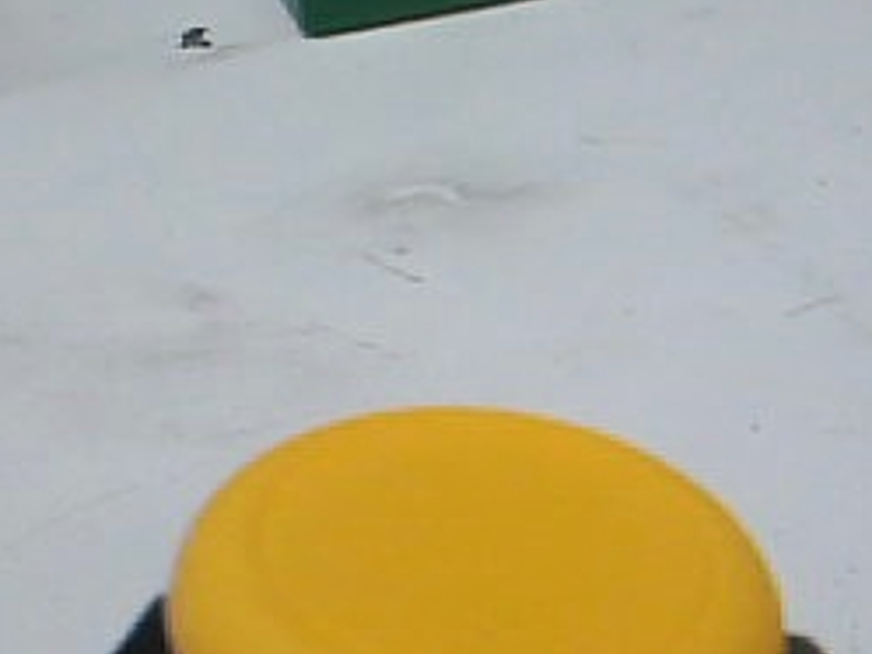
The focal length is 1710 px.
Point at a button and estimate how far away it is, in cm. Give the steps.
Pixel: (485, 624)
Edge pixels: (169, 622), (779, 622)
Size in pixels = 779 − 169 = 610 px
Actual size ≈ 3.7 cm
Depth = focal length × actual size ÷ size in pixels = 1710 × 3.7 ÷ 610 = 10.4 cm
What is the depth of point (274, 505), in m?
0.111
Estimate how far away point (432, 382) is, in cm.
24.0
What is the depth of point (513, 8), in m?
0.323
